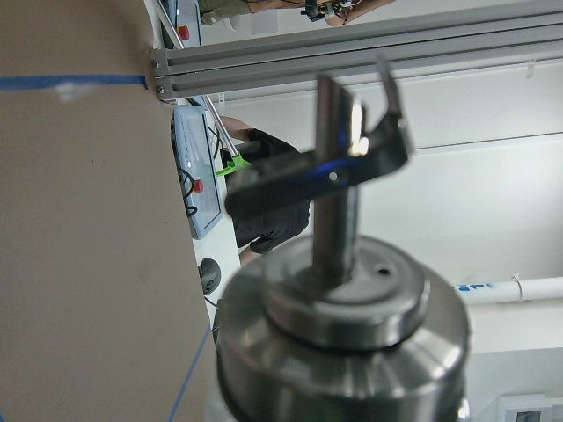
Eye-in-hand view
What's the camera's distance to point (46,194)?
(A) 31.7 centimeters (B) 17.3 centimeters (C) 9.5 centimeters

A

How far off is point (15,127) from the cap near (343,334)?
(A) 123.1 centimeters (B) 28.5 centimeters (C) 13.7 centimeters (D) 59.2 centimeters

B

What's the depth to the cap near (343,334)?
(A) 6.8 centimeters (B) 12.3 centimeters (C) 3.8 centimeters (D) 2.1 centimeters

B

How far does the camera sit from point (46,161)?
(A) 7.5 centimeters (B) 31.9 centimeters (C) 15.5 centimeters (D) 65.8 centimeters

B

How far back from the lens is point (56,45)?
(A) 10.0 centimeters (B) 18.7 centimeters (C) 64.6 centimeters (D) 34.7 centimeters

D

